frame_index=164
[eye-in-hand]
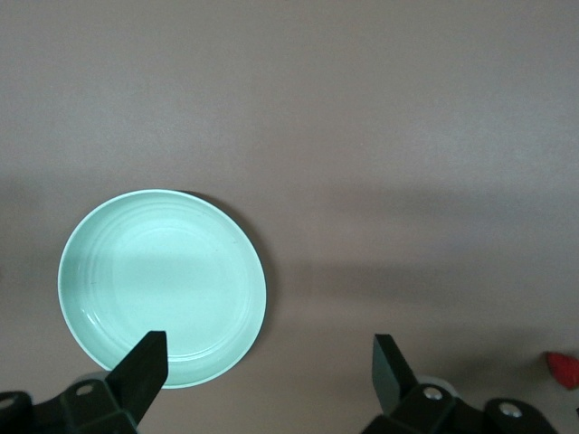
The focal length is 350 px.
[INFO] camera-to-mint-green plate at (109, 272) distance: 0.352m
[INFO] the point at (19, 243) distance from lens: 0.351m
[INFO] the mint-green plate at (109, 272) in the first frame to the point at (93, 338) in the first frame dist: 0.067m
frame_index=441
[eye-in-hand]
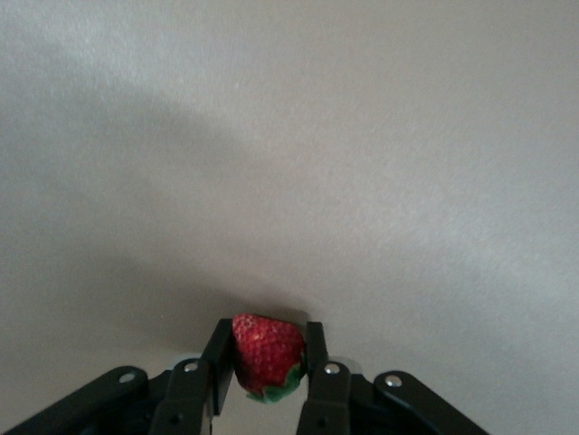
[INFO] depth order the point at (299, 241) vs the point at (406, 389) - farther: The point at (299, 241)
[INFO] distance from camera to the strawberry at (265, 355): 0.135m
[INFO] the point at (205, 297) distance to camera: 0.155m
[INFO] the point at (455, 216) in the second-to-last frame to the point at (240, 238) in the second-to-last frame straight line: 0.213m
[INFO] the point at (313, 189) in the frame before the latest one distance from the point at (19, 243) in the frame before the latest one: 0.301m
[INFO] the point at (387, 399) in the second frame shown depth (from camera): 0.103m
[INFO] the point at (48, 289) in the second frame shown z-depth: 0.149m
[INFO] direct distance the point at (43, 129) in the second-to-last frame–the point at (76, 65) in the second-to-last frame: 0.068m
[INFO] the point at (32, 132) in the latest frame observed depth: 0.142m
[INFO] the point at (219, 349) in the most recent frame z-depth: 0.133m
